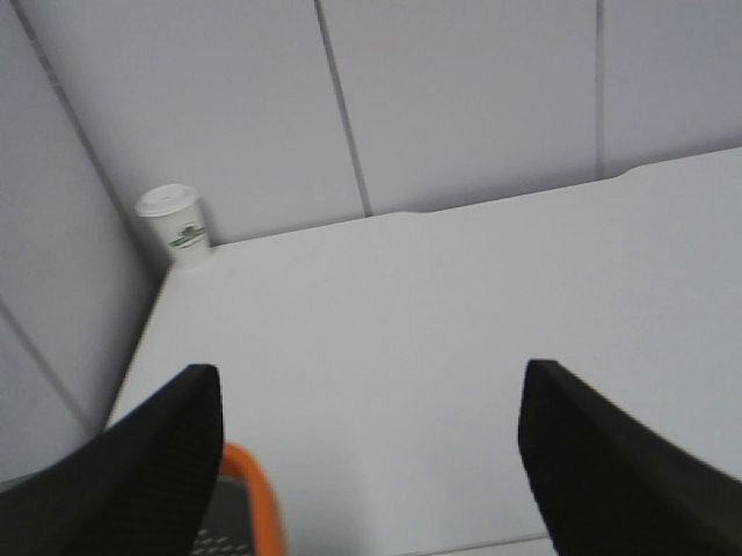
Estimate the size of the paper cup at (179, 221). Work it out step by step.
Actual size ~ 13.8 cm
Edge pixels: (157, 187), (203, 259)
Apparent size = sqrt((203 - 157)**2 + (259 - 187)**2) = 85 px
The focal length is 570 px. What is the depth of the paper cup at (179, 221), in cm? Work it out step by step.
Distance = focal length * actual size / apparent size = 570 * 13.8 / 85 = 92.5 cm
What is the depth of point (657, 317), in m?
0.65
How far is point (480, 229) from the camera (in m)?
0.89
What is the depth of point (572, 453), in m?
0.10
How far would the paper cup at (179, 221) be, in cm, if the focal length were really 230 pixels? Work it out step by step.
Distance = focal length * actual size / apparent size = 230 * 13.8 / 85 = 37.3 cm
